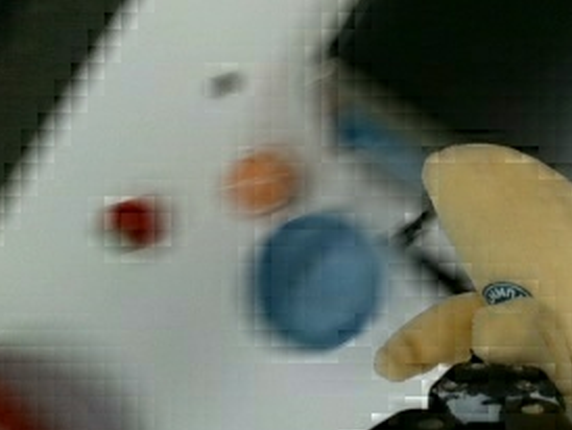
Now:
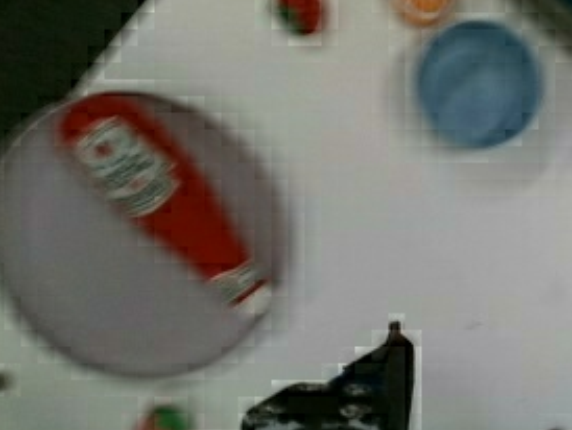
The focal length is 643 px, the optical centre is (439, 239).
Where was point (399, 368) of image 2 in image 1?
on the gripper
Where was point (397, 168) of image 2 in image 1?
out of view
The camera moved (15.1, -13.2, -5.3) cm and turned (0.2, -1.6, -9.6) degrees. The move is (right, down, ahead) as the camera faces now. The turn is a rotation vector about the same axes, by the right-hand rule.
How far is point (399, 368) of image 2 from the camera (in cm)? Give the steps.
Match in image 1: it moves with the camera, so can't triangulate
Depth ≈ 13.6 cm
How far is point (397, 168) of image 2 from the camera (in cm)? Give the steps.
Match in image 1: out of view, so can't triangulate
Depth ≈ 56.0 cm
